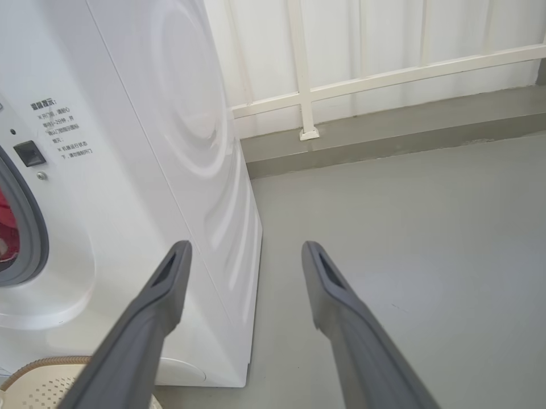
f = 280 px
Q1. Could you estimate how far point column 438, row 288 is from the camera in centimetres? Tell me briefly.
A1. That's 59.9 cm.

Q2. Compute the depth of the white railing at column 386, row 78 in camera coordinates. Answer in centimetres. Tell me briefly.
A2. 111.0 cm.

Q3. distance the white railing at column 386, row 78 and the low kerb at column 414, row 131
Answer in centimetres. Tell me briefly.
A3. ~23.1 cm

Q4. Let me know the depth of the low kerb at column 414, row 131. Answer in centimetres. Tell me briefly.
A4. Looks like 105.0 cm.

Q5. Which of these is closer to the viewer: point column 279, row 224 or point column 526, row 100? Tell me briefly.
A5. Point column 279, row 224, I think.

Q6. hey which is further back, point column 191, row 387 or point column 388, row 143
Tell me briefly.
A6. Point column 388, row 143 sits farther back.

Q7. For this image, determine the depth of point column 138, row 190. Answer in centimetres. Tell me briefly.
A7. The camera is 23.7 cm from point column 138, row 190.

